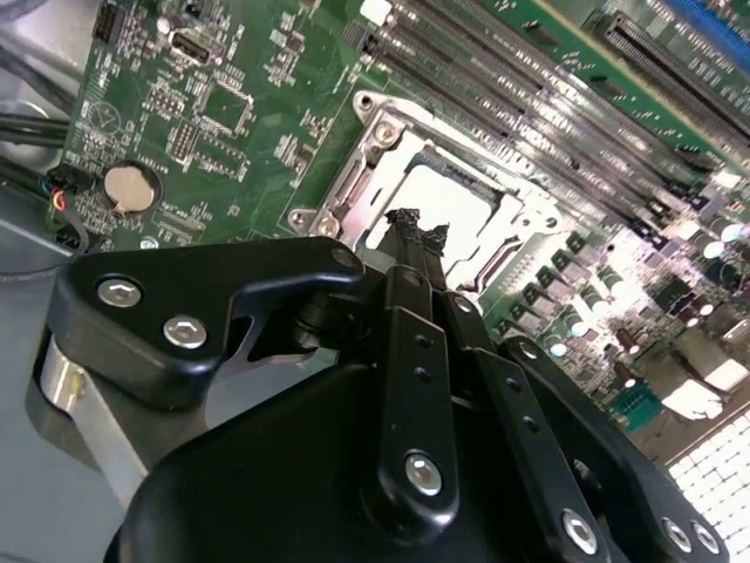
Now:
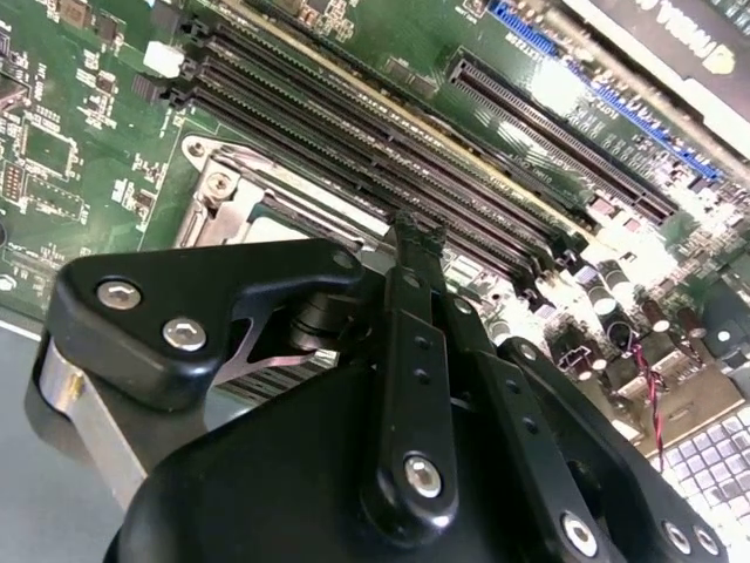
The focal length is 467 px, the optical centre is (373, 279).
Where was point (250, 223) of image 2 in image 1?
[406, 173]
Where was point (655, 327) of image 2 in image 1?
out of view
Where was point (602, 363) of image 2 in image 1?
[710, 308]
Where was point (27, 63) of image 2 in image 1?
[228, 25]
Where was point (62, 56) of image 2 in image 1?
[261, 19]
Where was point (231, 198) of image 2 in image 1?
[394, 148]
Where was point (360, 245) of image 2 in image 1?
[501, 195]
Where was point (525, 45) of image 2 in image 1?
[661, 7]
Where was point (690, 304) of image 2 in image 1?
out of view
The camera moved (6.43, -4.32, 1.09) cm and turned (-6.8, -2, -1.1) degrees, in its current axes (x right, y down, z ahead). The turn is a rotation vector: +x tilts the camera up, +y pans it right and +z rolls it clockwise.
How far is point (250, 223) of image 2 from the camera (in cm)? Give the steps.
In image 1: (406, 173)
Lens distortion: small
Corrected for the turn = (406, 173) rotated by (6.8, 2, 1.1) degrees = (427, 113)
Parallax in x = 427 - 250 = 177 px
Pixels from centre = 427 - 373 = 54 px
Depth = (focal length * move right - pixels from centre * move ahead) / parallax = (467 * 6.43 - 54 * 1.09) / 177 = (3002.81 - 58.86) / 177 = 2943.95 / 177 = 16.6 cm
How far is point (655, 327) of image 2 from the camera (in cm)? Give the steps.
In image 1: out of view, so can't triangulate
Depth ≈ 17.9 cm
